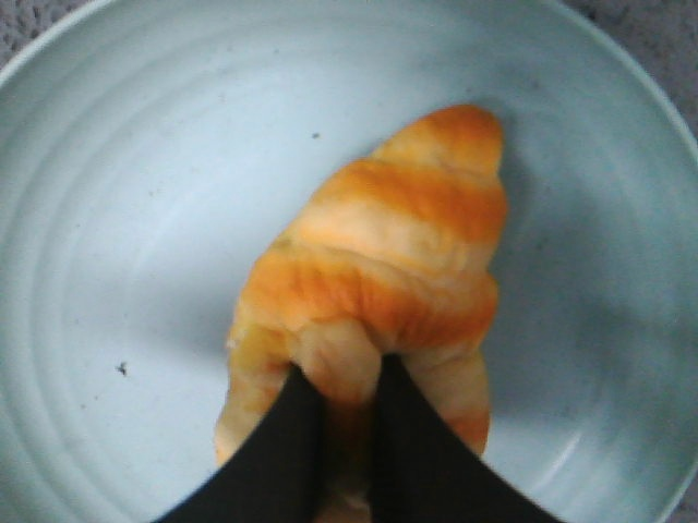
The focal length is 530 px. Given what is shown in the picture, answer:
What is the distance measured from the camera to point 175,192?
140 mm

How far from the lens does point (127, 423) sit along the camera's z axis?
15.4cm

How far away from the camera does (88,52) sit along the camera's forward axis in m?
0.117

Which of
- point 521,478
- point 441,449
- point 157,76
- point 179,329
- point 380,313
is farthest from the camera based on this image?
point 521,478

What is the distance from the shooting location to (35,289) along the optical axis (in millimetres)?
139

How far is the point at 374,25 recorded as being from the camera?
0.127 m

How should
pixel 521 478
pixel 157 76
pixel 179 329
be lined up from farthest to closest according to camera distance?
1. pixel 521 478
2. pixel 179 329
3. pixel 157 76

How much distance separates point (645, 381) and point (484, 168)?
8.5 centimetres

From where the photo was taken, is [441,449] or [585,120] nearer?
[441,449]

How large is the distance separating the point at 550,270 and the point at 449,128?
59 millimetres

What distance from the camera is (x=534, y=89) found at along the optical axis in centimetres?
13.4

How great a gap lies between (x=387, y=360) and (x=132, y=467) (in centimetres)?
9.5

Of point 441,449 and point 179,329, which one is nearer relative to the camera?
point 441,449

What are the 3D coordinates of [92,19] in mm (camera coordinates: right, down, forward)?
(-54, -48, 112)

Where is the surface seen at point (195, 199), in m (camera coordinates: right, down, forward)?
(-0.041, -0.013, 0.141)

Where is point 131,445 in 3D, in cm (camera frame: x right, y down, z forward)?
(-6.4, 5.6, 15.5)

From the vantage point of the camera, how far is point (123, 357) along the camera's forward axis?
0.149 metres

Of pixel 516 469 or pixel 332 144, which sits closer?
pixel 332 144

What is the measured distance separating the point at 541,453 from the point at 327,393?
0.341ft

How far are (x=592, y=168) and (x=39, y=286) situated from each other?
14.7 centimetres

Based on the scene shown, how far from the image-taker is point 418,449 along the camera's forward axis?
0.077 m

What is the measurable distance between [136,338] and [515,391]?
0.111 meters

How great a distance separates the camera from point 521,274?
0.505ft
